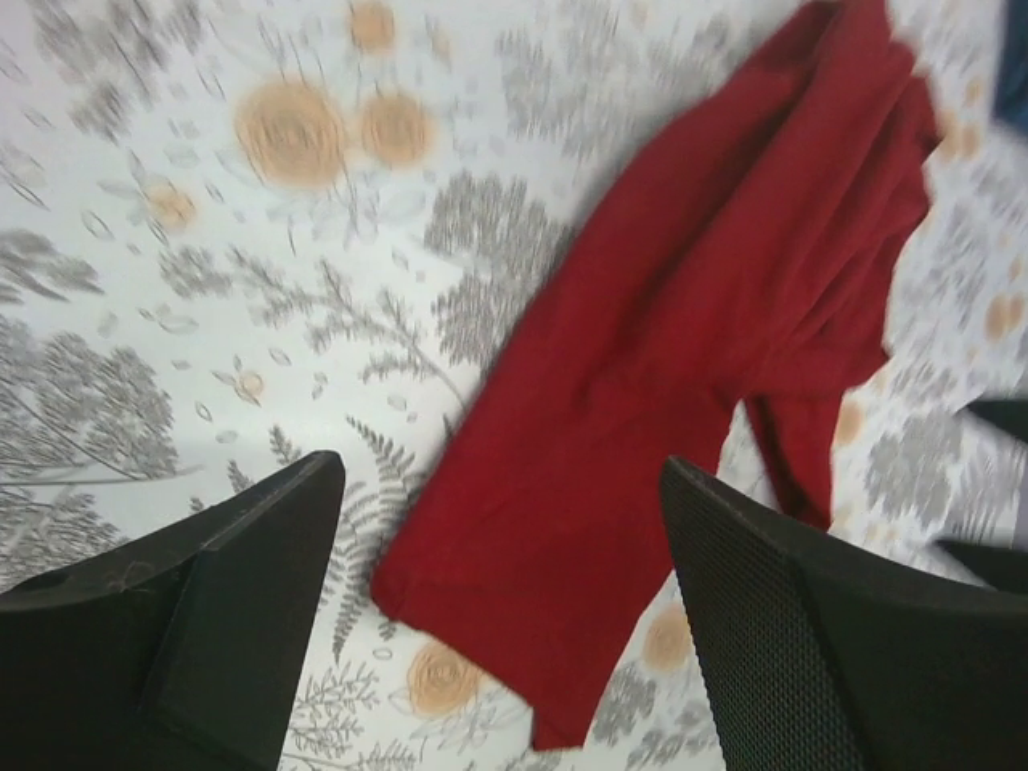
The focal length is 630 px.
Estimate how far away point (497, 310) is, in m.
0.284
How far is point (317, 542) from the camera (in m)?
0.132
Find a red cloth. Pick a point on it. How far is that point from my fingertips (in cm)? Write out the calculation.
Where the fingertips would meet: pixel (495, 467), depth ≈ 14.9 cm
Red cloth: pixel (726, 277), depth ≈ 31.2 cm
Forward = object depth − fingertip depth = 31.2 − 14.9 = 16.3 cm
Right of the fingertips ≈ 11.4 cm
Down from the fingertips ≈ -7.5 cm
Total distance = √(forward² + right² + down²) = √(16.3² + 11.4² + (-7.5)²) = 21.3 cm
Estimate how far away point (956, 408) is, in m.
0.532
